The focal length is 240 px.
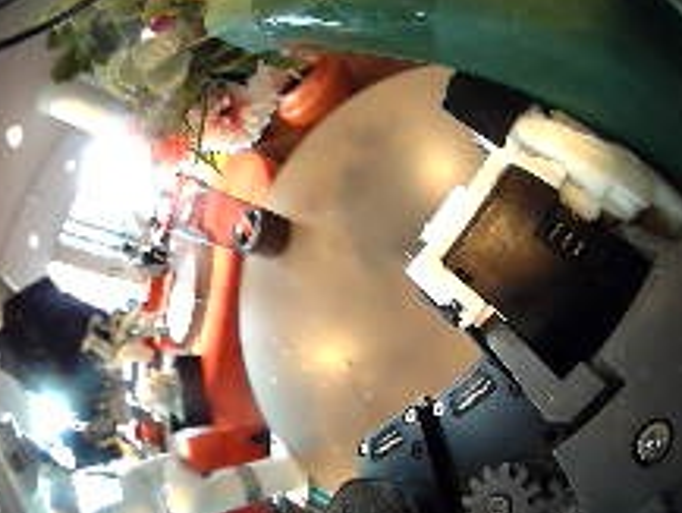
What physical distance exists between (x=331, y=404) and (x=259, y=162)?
71.20 inches

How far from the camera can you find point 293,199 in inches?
24.71

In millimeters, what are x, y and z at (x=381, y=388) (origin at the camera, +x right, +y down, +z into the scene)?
(63, 204, 336)

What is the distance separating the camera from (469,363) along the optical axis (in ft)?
0.876

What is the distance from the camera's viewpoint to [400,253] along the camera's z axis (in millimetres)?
378

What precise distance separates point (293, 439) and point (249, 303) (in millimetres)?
370

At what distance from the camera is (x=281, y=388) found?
1.561ft

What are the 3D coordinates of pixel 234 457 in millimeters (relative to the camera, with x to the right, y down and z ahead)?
(-716, 1340, 1193)

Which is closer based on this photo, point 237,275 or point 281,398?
point 281,398

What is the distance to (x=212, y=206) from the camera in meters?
0.451

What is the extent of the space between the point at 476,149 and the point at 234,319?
1110 mm

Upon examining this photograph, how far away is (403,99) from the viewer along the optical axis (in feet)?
1.496

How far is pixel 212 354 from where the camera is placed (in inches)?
38.81

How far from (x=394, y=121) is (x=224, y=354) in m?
1.119

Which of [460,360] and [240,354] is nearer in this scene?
[460,360]

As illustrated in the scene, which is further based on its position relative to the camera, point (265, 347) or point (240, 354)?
point (240, 354)

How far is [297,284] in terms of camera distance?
0.527 meters

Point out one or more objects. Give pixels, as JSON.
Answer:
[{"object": "bouquet", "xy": [237, 114]}]
